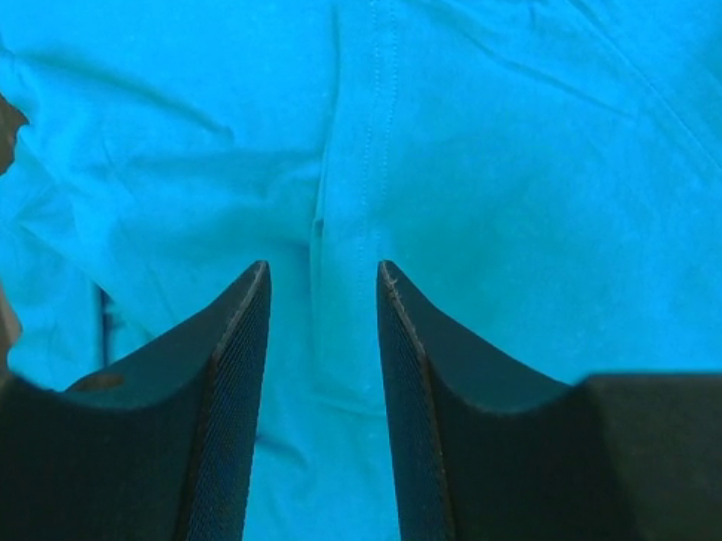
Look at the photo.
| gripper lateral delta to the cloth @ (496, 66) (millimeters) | 61 right |
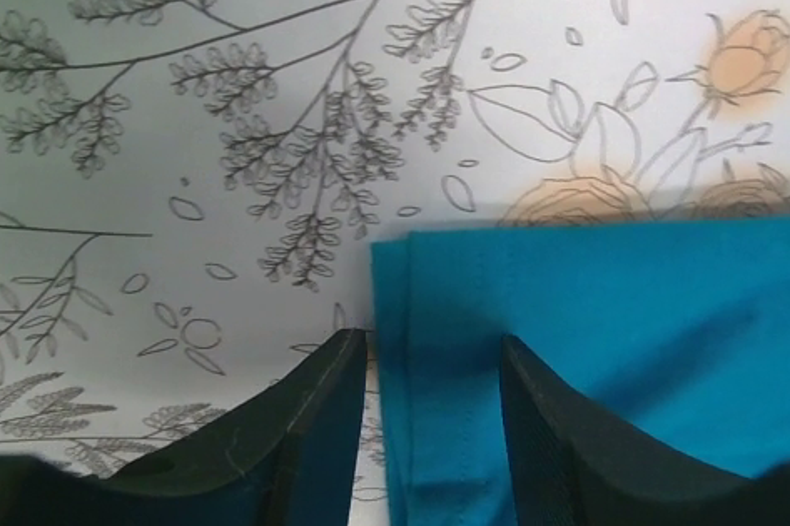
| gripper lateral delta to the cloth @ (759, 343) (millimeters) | 84 right |
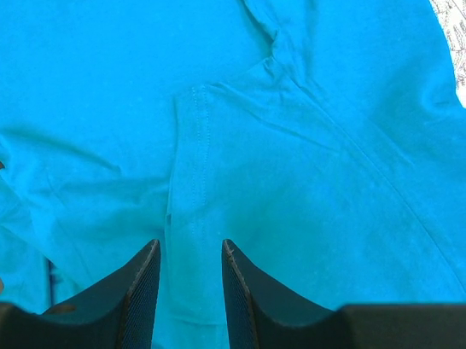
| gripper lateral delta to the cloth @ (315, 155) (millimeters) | 76 right |
